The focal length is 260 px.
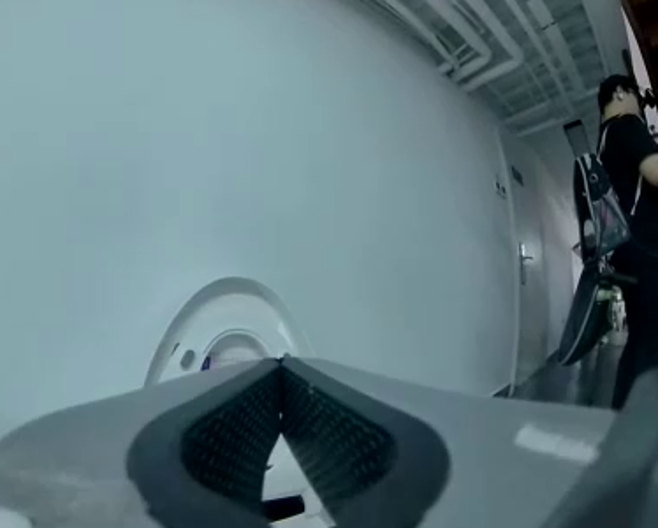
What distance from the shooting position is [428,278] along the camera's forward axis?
112.3 centimetres

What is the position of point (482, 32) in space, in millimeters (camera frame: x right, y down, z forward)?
(1063, -1384, 1244)

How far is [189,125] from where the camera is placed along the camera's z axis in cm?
57.7

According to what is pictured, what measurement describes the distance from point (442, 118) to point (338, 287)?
1245mm

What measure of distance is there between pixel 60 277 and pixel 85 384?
250 mm

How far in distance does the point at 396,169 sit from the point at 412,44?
1.076 meters

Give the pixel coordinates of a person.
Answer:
(650, 242)

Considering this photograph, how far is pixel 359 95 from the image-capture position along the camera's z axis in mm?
988

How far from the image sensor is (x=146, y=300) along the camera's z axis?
1.678 ft

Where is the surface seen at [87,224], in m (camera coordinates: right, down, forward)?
(-0.531, -0.072, 0.432)

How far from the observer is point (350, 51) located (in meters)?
1.000

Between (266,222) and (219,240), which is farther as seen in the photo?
(266,222)

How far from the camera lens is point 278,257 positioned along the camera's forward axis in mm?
718

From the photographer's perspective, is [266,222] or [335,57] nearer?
[266,222]

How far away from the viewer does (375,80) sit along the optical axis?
3.513 feet

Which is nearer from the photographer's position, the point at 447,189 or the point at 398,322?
the point at 398,322

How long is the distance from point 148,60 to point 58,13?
37.3 cm

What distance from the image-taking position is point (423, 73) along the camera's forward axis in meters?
1.369
